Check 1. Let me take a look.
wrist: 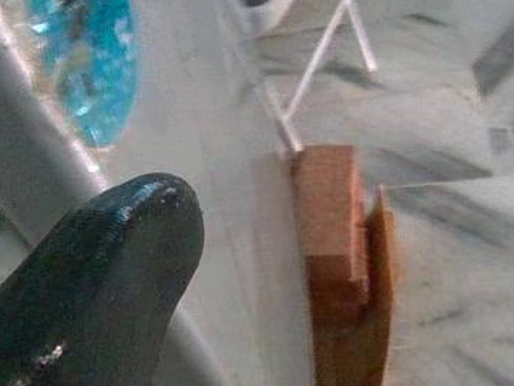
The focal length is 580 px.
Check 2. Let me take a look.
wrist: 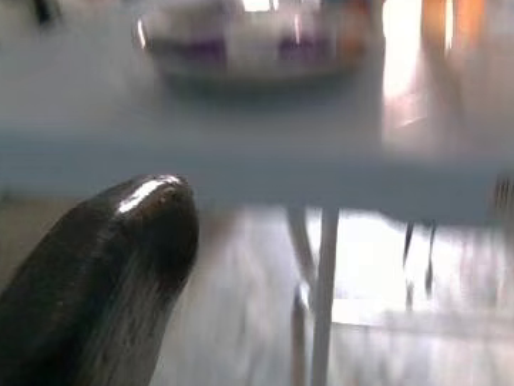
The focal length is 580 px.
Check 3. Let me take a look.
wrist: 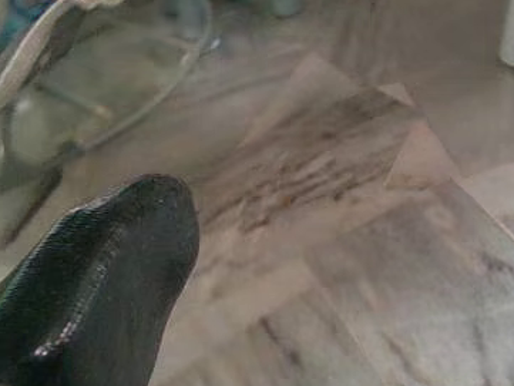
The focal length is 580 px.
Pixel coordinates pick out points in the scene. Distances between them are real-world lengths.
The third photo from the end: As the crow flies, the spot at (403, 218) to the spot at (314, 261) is 29.5 cm.
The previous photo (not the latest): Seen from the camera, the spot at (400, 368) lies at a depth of 109.0 cm.
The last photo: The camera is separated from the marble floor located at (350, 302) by 89.7 cm.
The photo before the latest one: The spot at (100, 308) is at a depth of 6.7 cm.
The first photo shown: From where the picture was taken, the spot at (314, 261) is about 78.0 cm away.
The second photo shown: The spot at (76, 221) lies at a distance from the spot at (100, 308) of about 1.5 cm.
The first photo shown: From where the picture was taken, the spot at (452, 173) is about 104.9 cm away.
